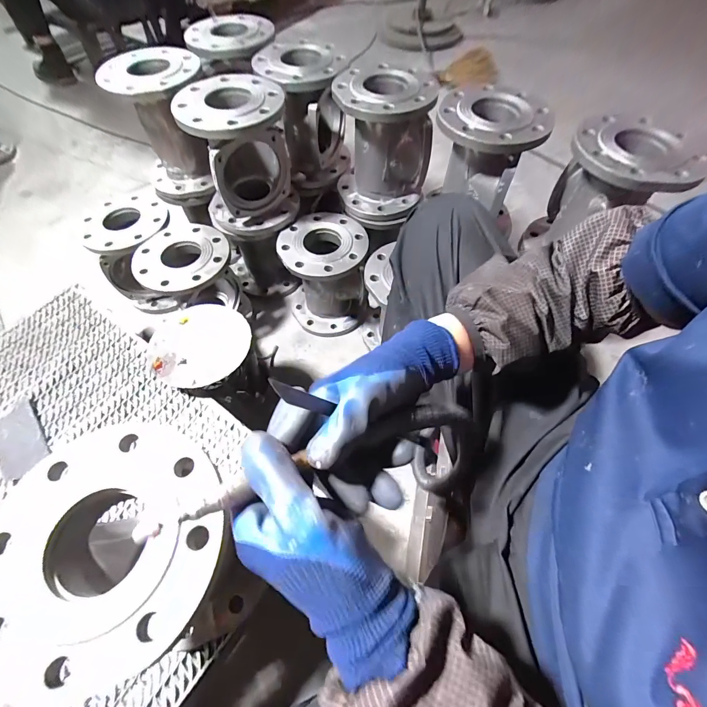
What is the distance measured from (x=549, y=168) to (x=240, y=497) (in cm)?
152.8

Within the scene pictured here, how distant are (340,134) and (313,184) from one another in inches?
6.43

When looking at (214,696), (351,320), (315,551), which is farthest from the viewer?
(351,320)

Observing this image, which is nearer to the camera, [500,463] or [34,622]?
[34,622]

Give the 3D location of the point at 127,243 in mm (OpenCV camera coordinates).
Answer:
(-487, -237, 764)

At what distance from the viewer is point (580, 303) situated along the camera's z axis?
1.014 ft

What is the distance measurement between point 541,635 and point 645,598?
13.1cm

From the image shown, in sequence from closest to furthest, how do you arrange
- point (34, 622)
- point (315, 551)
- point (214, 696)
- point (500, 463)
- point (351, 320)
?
1. point (315, 551)
2. point (34, 622)
3. point (500, 463)
4. point (214, 696)
5. point (351, 320)

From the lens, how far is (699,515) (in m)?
0.176

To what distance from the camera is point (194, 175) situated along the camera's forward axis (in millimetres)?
839

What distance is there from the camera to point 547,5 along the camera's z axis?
3.956 feet

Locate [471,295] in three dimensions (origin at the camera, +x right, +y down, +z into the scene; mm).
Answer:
(108, -53, 325)

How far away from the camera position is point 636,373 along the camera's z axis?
0.229 m

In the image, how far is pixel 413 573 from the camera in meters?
0.630

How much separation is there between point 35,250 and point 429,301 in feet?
4.091

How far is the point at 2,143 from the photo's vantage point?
1275 millimetres

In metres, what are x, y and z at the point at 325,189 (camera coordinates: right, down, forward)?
(-0.067, -0.393, 0.849)

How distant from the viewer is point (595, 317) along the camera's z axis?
0.999ft

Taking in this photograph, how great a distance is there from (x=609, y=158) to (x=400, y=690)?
2.224ft

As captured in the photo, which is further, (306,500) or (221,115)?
(221,115)

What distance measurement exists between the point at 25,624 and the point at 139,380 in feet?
1.360

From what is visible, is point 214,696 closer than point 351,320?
Yes

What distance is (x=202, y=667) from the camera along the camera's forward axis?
1.344 feet
